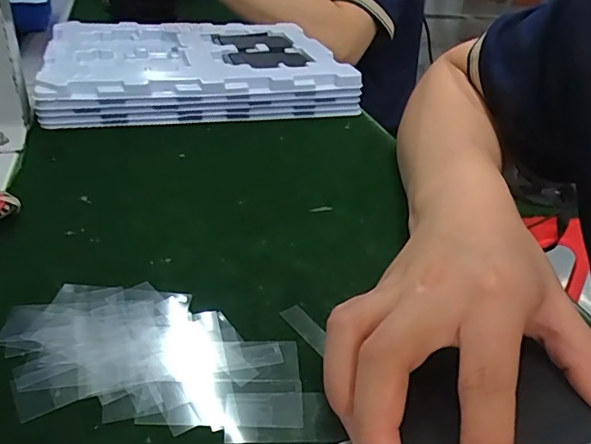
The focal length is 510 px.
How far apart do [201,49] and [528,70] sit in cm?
31.2

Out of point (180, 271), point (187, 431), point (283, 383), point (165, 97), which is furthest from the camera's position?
point (165, 97)

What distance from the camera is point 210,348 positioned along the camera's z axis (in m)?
0.223

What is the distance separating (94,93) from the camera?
1.313 ft

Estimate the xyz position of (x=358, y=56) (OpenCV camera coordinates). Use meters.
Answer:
(0.086, -0.226, 0.689)

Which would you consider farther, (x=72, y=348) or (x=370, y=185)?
(x=370, y=185)

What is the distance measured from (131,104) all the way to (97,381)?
26.7cm

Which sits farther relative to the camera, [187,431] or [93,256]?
[93,256]

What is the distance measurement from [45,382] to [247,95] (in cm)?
29.8

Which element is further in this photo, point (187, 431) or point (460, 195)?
point (460, 195)

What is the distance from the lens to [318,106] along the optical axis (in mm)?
459

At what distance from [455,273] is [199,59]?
0.356 metres

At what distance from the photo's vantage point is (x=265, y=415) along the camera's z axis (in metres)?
0.197

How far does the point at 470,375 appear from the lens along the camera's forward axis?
17.8cm

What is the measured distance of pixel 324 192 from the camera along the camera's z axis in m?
0.354

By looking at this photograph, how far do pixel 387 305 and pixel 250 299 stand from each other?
8.0cm

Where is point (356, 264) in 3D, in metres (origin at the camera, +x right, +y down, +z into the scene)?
(0.035, 0.024, 0.284)

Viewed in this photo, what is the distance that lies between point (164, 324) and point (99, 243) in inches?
3.10

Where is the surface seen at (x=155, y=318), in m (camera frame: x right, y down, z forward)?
(-0.065, 0.045, 0.235)

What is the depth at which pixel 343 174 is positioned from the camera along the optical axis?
1.249 feet

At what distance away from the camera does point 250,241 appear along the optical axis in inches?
11.79

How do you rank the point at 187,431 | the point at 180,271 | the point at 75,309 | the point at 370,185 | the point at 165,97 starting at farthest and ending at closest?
the point at 165,97 > the point at 370,185 > the point at 180,271 > the point at 75,309 > the point at 187,431

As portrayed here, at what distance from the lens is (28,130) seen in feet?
1.292
